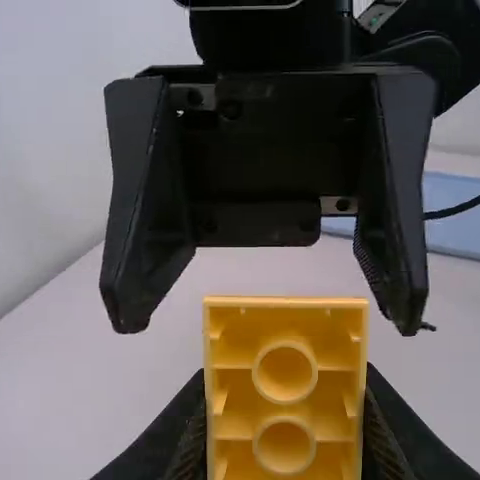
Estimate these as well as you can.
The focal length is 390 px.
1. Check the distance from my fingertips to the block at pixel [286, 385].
Around 1.6 cm
